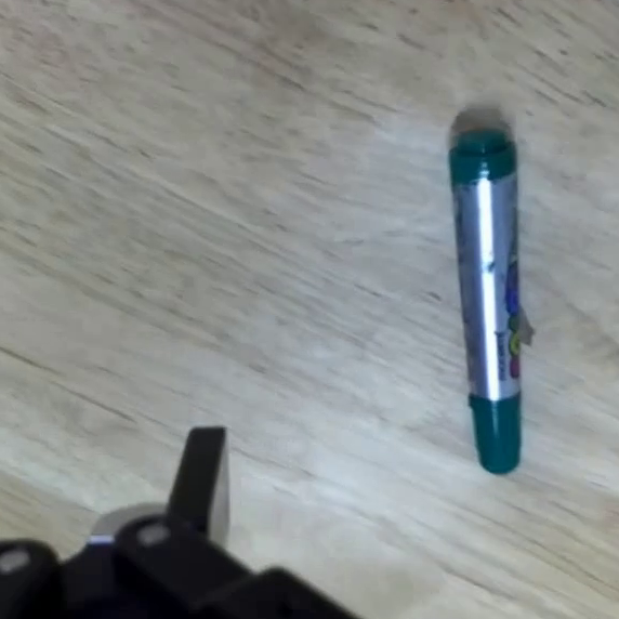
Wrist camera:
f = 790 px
| the marker at (x=482, y=145) width (real) | 18 mm |
| distance from camera to the marker at (x=482, y=145) | 230 mm |
